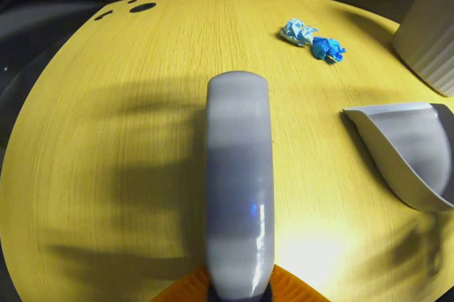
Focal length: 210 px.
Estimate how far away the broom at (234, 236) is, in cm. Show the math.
Actual span ≈ 3.8 cm
Opposite edges: (205, 236), (274, 236)
Span in the image = 274 - 205 = 69 px
Depth = focal length * actual span / span in the image = 210 * 3.8 / 69 = 11.6 cm
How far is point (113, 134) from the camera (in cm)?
18.2
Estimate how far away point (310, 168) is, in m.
0.190
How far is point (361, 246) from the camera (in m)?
0.174
